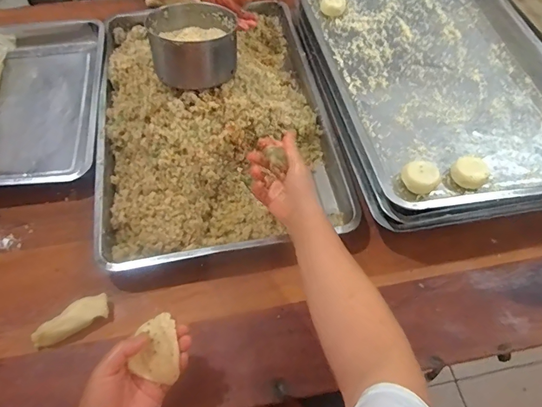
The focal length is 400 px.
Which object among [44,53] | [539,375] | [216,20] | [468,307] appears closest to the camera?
[468,307]

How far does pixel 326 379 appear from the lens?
1.680ft

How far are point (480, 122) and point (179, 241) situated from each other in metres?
0.543

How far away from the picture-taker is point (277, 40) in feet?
2.842

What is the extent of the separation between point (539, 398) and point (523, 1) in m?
1.067

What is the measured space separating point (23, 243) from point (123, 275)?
18.1cm

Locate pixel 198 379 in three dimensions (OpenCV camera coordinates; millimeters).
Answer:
(-91, 222, 504)

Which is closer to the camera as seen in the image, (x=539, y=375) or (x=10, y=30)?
(x=10, y=30)

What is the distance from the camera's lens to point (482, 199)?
0.547 metres

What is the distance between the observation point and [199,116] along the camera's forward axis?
62.5 centimetres

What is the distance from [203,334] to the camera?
52.8 cm

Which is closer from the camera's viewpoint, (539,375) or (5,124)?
(5,124)

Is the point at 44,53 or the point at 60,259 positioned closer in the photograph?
the point at 60,259

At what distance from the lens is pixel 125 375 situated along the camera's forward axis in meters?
0.438

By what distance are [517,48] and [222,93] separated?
60.1 centimetres

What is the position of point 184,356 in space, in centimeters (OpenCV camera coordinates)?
(-9.5, 16.8, 43.8)

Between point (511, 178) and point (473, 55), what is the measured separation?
0.963 ft

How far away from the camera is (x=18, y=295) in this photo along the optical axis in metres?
0.567

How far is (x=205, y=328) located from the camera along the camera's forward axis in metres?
0.532

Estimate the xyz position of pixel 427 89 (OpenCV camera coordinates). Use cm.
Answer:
(28.3, -20.7, 72.4)

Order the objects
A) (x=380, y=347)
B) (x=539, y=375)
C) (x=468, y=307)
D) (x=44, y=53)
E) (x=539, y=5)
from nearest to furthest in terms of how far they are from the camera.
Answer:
(x=380, y=347) → (x=468, y=307) → (x=44, y=53) → (x=539, y=5) → (x=539, y=375)

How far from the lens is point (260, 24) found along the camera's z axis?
0.874 m

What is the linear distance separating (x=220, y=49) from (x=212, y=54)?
0.052 ft
